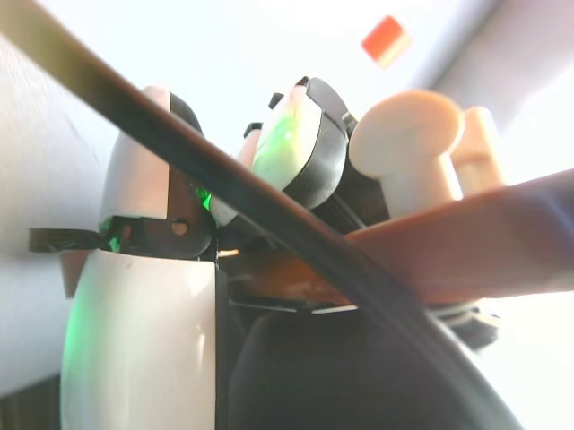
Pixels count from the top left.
Prompt: For pixel x=80, y=29 and pixel x=213, y=129, whose distance to the camera is larger?
Response: pixel x=213, y=129

Prompt: Give the depth of pixel x=145, y=81 relative to the camera. Measure in millimetres. No need to be exact.
Response: 168

Prompt: Not the pixel distance, the real one: how far is pixel x=145, y=81 from pixel x=80, y=29, in millimetres? No need to be exact.
Response: 40

Prompt: Compute the depth of pixel x=369, y=65 in camera coordinates. Measure in millimetres. No need to be exact.
Response: 253

Prompt: Pixel x=84, y=138 or pixel x=368, y=80: which one is farther away from the camera?
Response: pixel x=368, y=80

Prompt: How distant is pixel x=213, y=129 from pixel x=21, y=169, in millimetres? No need to be exact.
Response: 120

Prompt: the depth at pixel x=21, y=169, in millimetres? No need to be exact.
Response: 172

Prompt: How long would a straight line from pixel x=369, y=65 to pixel x=368, y=80 be, in millimetres? No need to be exact.
Response: 15

